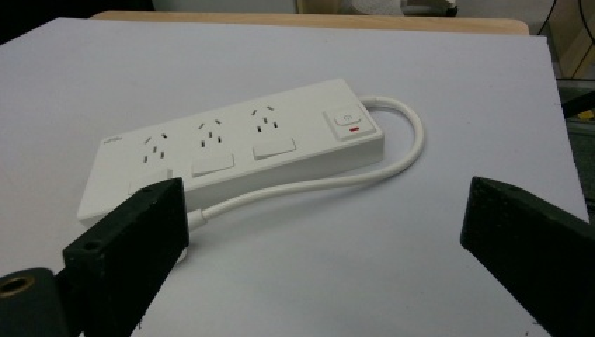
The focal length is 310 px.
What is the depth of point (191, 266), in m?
0.189
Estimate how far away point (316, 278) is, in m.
0.173
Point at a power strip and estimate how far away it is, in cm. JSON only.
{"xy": [298, 135], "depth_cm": 22.2}
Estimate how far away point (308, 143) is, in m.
0.215
